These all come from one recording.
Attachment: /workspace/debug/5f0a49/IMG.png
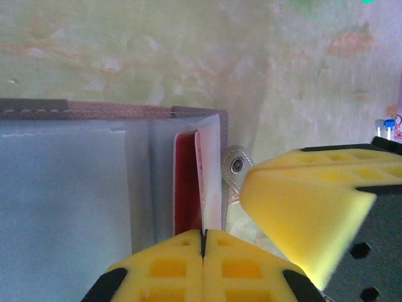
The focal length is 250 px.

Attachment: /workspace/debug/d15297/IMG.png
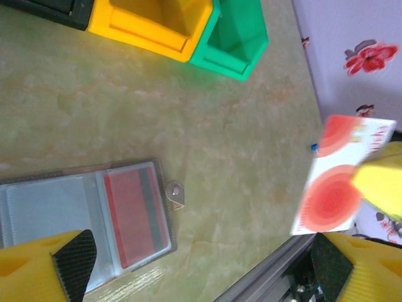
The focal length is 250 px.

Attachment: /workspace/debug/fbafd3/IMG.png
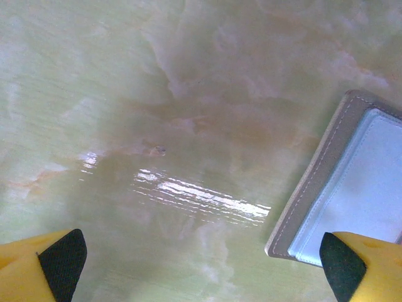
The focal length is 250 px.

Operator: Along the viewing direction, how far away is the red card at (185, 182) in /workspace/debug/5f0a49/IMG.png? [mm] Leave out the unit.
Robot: 112
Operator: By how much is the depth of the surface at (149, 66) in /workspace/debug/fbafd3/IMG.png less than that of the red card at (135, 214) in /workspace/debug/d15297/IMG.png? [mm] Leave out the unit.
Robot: 119
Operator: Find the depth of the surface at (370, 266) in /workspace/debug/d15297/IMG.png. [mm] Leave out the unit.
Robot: 69
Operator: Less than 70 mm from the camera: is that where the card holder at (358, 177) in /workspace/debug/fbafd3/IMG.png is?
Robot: no
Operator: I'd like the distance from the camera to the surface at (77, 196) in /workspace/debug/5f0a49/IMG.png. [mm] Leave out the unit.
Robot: 94
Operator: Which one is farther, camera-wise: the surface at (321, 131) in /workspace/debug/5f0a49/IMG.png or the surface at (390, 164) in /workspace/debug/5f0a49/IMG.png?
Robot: surface at (321, 131) in /workspace/debug/5f0a49/IMG.png
